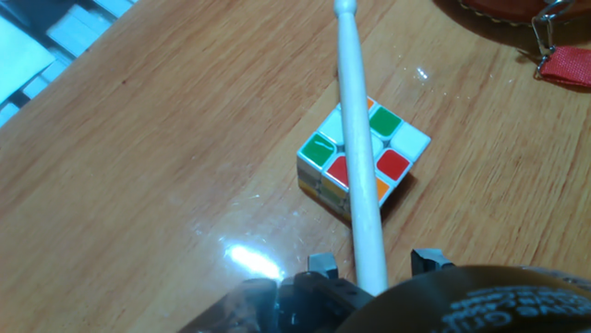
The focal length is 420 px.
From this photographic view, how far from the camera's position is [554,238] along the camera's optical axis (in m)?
0.273

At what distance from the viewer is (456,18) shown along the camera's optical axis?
331mm

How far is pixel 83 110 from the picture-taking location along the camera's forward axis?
300mm

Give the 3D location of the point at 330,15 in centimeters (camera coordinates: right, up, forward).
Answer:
(2.3, 12.2, 33.1)

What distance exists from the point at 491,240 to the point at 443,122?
8.7 centimetres

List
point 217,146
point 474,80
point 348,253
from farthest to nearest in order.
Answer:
point 474,80 → point 217,146 → point 348,253

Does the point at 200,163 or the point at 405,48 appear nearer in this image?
the point at 200,163

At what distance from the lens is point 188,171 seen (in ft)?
0.936

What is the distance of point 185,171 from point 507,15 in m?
0.257

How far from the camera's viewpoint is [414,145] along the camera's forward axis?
0.234m

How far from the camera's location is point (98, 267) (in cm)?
26.3

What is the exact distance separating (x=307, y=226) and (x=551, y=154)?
17.9 centimetres

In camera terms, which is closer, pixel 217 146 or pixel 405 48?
pixel 217 146

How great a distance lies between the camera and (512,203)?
0.281 metres

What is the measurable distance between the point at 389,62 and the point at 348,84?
10.1cm

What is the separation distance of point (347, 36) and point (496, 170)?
144mm

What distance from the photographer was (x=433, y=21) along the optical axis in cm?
33.0

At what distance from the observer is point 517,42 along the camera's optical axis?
325 millimetres

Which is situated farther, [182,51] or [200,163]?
[182,51]

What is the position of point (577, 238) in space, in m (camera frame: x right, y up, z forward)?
(0.180, -0.045, 0.273)

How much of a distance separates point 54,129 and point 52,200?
0.169 feet

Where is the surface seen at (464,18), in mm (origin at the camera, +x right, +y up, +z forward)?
(128, 118, 331)

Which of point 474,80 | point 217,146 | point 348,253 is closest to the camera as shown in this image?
point 348,253
